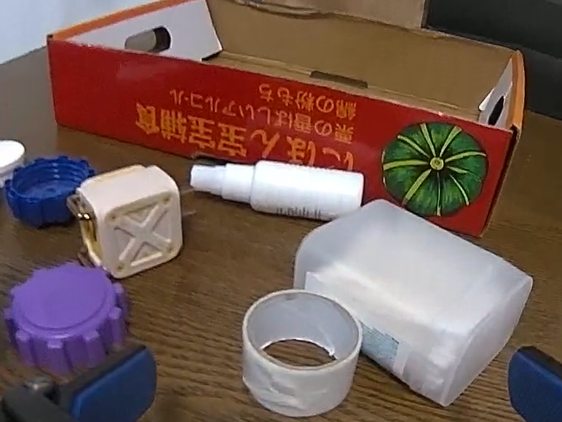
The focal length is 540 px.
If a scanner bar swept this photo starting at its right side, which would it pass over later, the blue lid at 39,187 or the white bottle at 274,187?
the blue lid
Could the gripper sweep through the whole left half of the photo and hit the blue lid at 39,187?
yes
